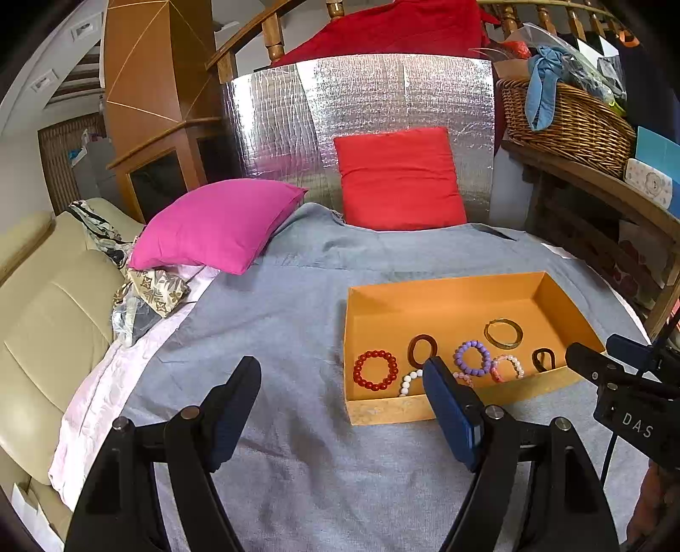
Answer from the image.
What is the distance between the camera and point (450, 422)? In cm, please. That's 8.0 cm.
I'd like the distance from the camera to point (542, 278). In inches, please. I'd estimate 14.5 in.
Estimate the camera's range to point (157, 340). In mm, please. Its depth is about 474 mm.
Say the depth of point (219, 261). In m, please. Close to 0.440 m.
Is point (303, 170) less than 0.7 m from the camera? no
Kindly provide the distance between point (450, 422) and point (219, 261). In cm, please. 45.7 cm or so.
